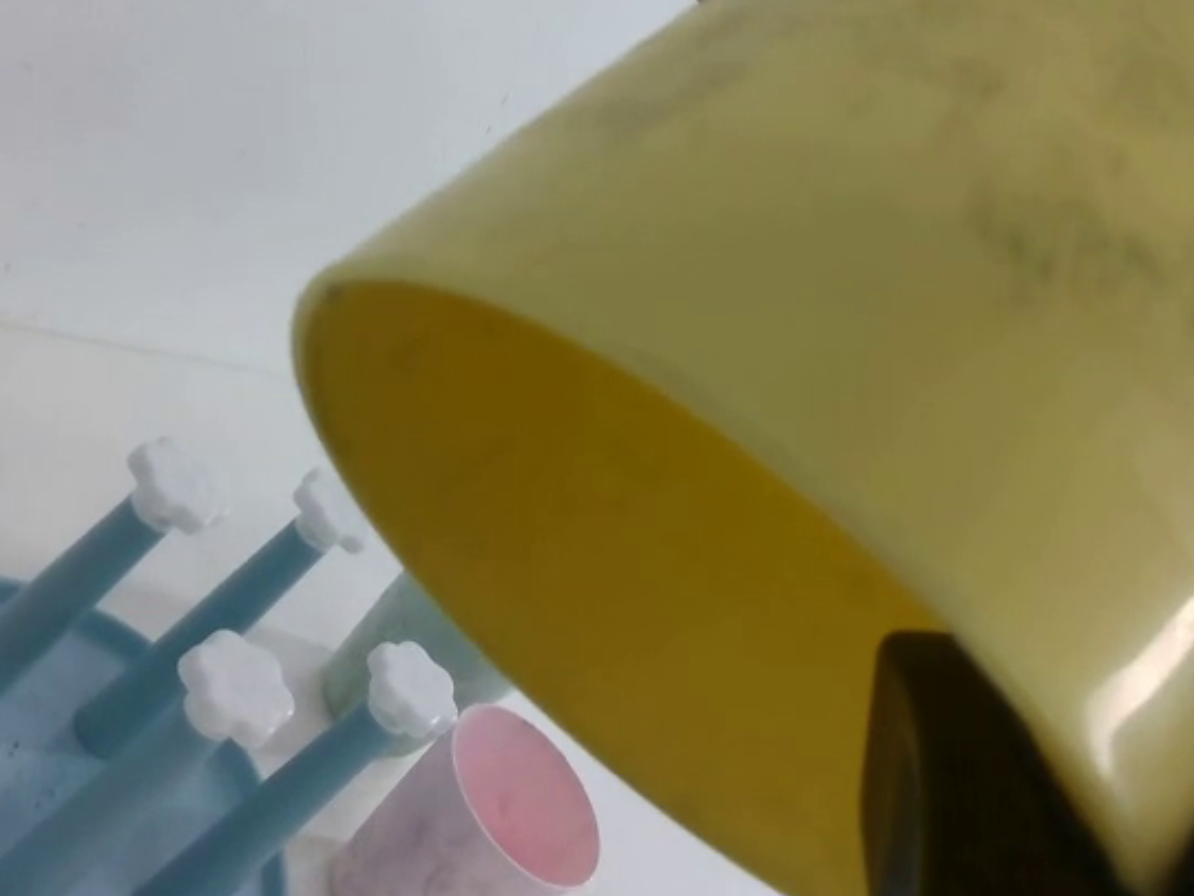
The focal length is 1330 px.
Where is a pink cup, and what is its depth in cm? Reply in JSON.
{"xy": [496, 848], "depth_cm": 48.2}
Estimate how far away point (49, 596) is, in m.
0.41
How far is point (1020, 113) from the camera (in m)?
0.09
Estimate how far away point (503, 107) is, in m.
0.70
